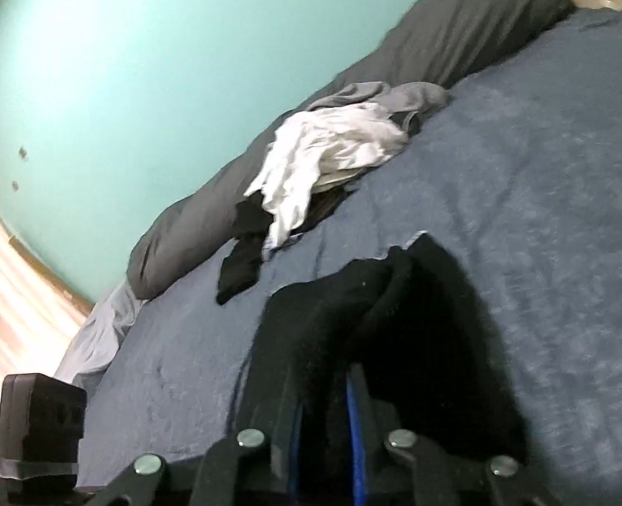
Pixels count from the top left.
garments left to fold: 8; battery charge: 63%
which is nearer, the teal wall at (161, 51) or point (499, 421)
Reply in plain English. That's point (499, 421).
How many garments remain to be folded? 8 garments
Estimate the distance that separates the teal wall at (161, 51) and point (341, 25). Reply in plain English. I'd say 63.3 centimetres.
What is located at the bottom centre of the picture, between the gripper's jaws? A piece of black fabric
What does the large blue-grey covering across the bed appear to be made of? It appears to be made of soft woven fabric.
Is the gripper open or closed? The gripper appears to be closed on the item between its jaws.
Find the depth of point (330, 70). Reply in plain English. Roughly 94.3 centimetres from the viewpoint.
